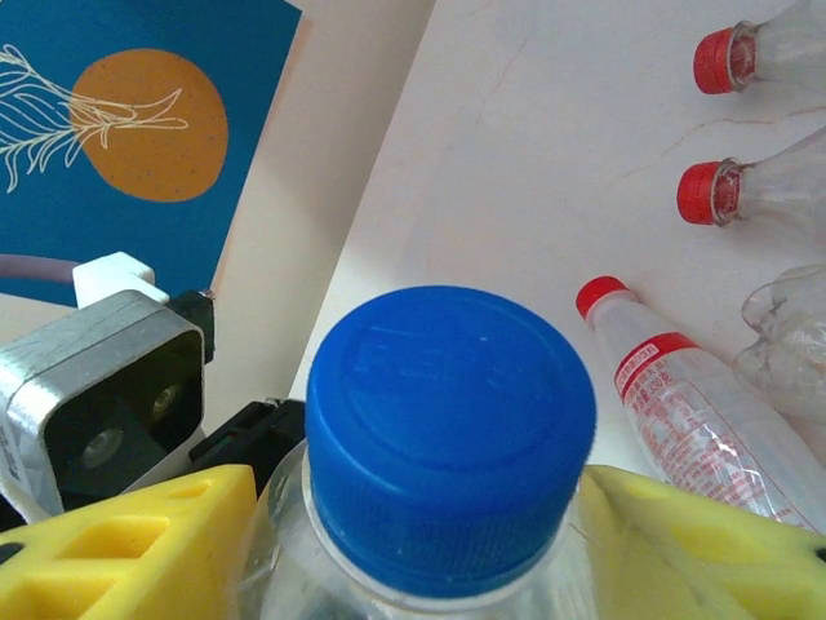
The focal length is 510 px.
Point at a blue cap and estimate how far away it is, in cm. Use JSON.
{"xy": [452, 407], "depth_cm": 6.5}
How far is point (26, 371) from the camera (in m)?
0.105
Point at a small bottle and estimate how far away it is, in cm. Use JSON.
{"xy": [715, 439], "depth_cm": 19.8}
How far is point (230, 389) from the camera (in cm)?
69.9
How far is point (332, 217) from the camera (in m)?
0.689
